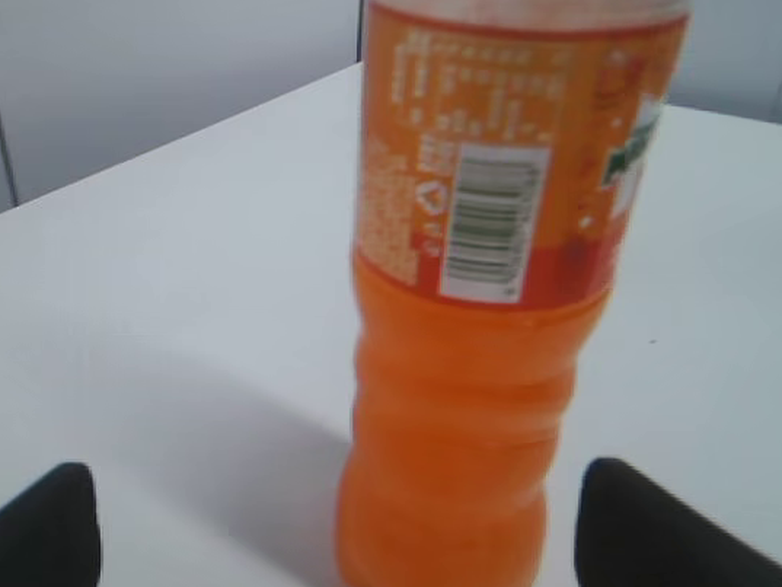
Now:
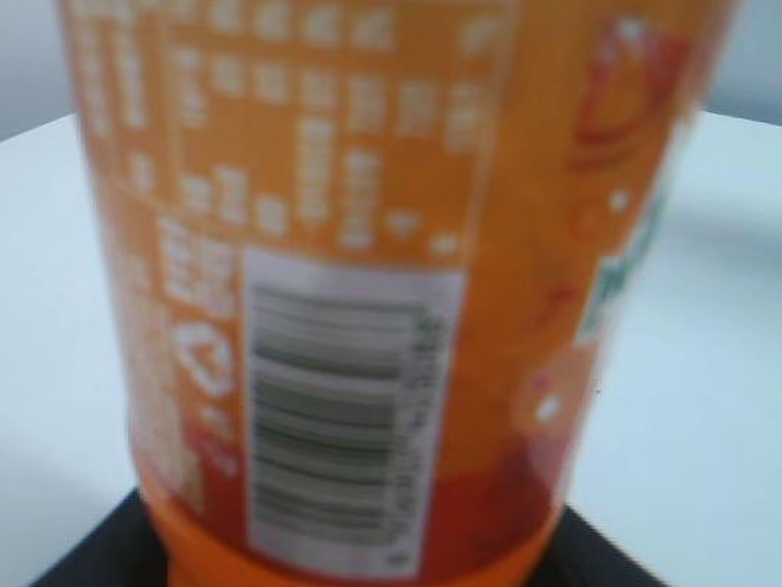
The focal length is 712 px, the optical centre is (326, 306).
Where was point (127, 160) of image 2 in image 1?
[408, 111]
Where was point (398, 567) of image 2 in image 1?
[510, 296]
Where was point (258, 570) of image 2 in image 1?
[444, 306]
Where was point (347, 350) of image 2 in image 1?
[496, 185]
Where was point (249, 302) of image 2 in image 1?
[459, 167]
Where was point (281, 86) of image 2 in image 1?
[486, 77]
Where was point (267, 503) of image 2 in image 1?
[452, 266]
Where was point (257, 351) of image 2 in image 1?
[459, 189]
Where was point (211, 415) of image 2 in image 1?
[430, 226]
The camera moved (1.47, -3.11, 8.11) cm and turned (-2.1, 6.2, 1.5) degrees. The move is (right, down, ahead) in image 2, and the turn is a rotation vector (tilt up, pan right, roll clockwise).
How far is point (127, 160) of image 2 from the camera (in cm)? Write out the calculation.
In image 1: (408, 111)
Lens distortion: small
Without the rotation = (408, 111) rotated by (2.1, -6.2, -1.5) degrees = (326, 83)
Disparity in x = 326 - 127 = 199 px
Pixels from centre = 326 - 326 = 0 px
Depth = (focal length · move right - pixels from centre · move ahead) / disparity = (712 · 1.47 - 0 · 8.11) / 199 = (1046.64 - 0) / 199 = 1046.64 / 199 = 5.3 cm
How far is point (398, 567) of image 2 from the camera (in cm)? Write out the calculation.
In image 1: (510, 296)
Lens distortion: small
Without the rotation = (510, 296) rotated by (2.1, -6.2, -1.5) degrees = (429, 267)
Disparity in y = 267 - 567 = -300 px
Pixels from centre = 267 - 306 = -39 px
Depth = (focal length · move down - pixels from centre · move ahead) / disparity = (712 · (-3.11) - (-39) · 8.11) / (-300) = (-2214.32 - (-316.29)) / (-300) = -1898.03 / (-300) = 6.3 cm
